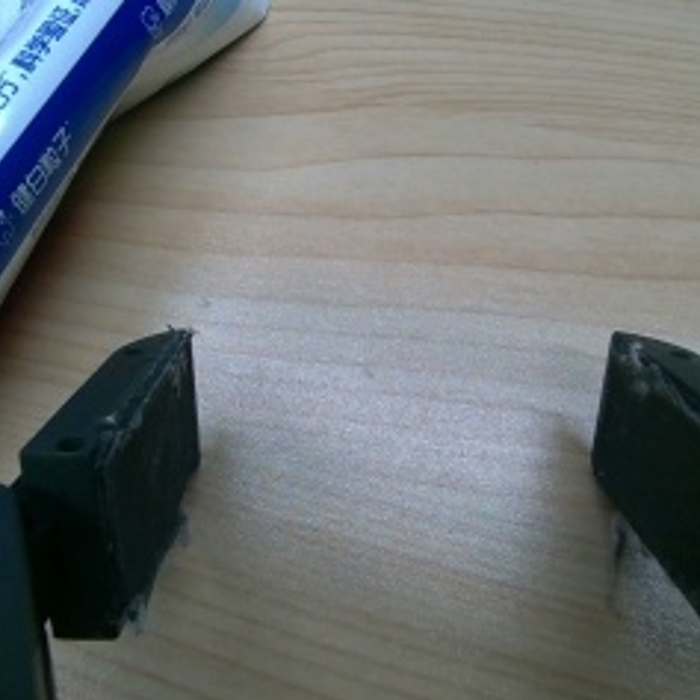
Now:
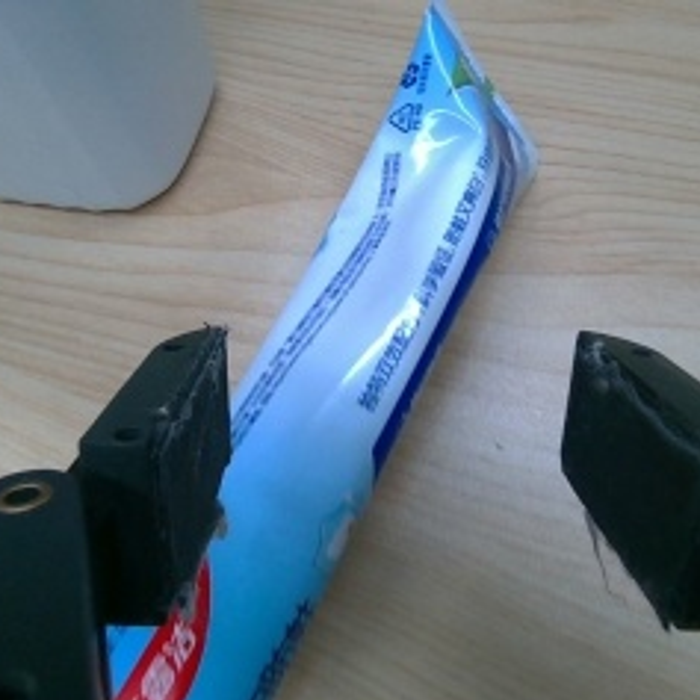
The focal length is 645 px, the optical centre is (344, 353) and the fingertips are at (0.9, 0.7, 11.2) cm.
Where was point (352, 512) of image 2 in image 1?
out of view
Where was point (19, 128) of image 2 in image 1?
out of view
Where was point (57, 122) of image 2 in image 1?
out of view
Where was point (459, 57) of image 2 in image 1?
out of view
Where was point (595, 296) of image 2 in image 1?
[330, 132]
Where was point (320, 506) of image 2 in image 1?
out of view
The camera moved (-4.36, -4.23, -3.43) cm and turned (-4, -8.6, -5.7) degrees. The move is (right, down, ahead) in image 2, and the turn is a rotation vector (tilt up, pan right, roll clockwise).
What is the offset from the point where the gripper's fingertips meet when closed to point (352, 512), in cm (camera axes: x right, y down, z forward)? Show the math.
Same point in image 1: out of view, so can't triangulate
Depth by eye ~ 12.2 cm
Right of the camera = (x - centre x) * depth / focal length = (352 - 344) * 12.2 / 645 = 0.2 cm
Down from the camera = (y - centre y) * depth / focal length = (512 - 353) * 12.2 / 645 = 3.0 cm
Offset = (right, down, depth) - fingertips = (0.2, 3.0, 12.2) - (0.9, 0.7, 11.2) = (-0.7, 2.3, 1.0) cm
Would the fingertips close on that exact spot? no
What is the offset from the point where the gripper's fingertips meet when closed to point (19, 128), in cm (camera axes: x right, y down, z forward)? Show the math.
Same point in image 1: out of view, so can't triangulate
Depth by eye ~ 16.3 cm
Right of the camera = (x - centre x) * depth / focal length = (19 - 344) * 16.3 / 645 = -8.2 cm
Down from the camera = (y - centre y) * depth / focal length = (128 - 353) * 16.3 / 645 = -5.7 cm
Offset = (right, down, depth) - fingertips = (-8.2, -5.7, 16.3) - (0.9, 0.7, 11.2) = (-9.1, -6.4, 5.1) cm
Would the fingertips close on that exact spot? no
